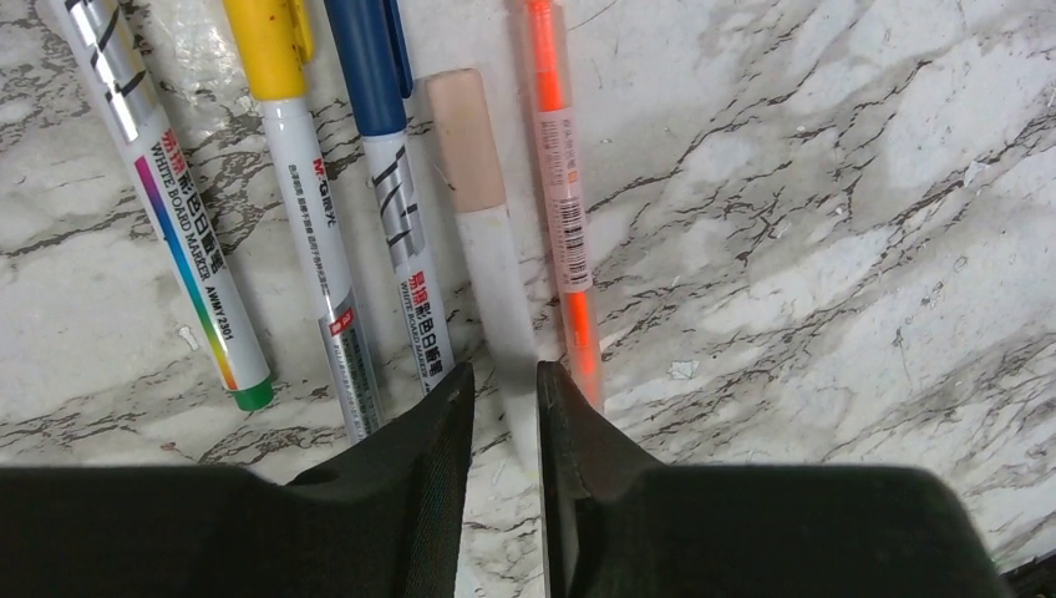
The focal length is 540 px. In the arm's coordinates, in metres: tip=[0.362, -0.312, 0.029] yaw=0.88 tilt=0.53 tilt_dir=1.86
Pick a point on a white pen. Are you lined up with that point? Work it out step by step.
White pen: at (122, 92)
Spot straight below the gripper: (499, 359)
Error right in the picture ≈ -0.073 m
Error up in the picture ≈ 0.074 m
Picture right, in the arm's axes = (cos(yaw), sin(yaw)) = (cos(0.88), sin(0.88)) = (0.637, 0.771)
Picture up, in the arm's axes = (-sin(yaw), cos(yaw)) = (-0.771, 0.637)
Move = error right * picture right + error up * picture up = -0.073 * (0.637, 0.771) + 0.074 * (-0.771, 0.637) = (-0.104, -0.009) m
Goal = tip + move = (0.362, -0.312) + (-0.104, -0.009) = (0.258, -0.321) m
Length of the move = sqrt((-0.104)^2 + (-0.009)^2) = 0.104 m
Lined up (within 0.02 m)? 0.104 >= 0.02, so no
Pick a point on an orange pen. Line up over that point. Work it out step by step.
Orange pen: at (556, 136)
Spot straight below the gripper: (499, 359)
Error right in the picture ≈ 0.014 m
Error up in the picture ≈ 0.062 m
Picture right, in the arm's axes = (cos(yaw), sin(yaw)) = (cos(0.88), sin(0.88)) = (0.637, 0.771)
Picture up, in the arm's axes = (-sin(yaw), cos(yaw)) = (-0.771, 0.637)
Move = error right * picture right + error up * picture up = 0.014 * (0.637, 0.771) + 0.062 * (-0.771, 0.637) = (-0.039, 0.050) m
Goal = tip + move = (0.362, -0.312) + (-0.039, 0.050) = (0.323, -0.262) m
Length of the move = sqrt((-0.039)^2 + 0.050^2) = 0.063 m
Lined up before moving (within 0.02 m)? 0.063 >= 0.02, so no
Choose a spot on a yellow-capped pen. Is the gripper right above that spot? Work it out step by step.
Yellow-capped pen: at (284, 40)
Spot straight below the gripper: (499, 359)
Error right in the picture ≈ -0.043 m
Error up in the picture ≈ 0.083 m
Picture right, in the arm's axes = (cos(yaw), sin(yaw)) = (cos(0.88), sin(0.88)) = (0.637, 0.771)
Picture up, in the arm's axes = (-sin(yaw), cos(yaw)) = (-0.771, 0.637)
Move = error right * picture right + error up * picture up = -0.043 * (0.637, 0.771) + 0.083 * (-0.771, 0.637) = (-0.091, 0.020) m
Goal = tip + move = (0.362, -0.312) + (-0.091, 0.020) = (0.271, -0.292) m
Length of the move = sqrt((-0.091)^2 + 0.020^2) = 0.093 m
Lined up (within 0.02 m)? 0.093 >= 0.02, so no
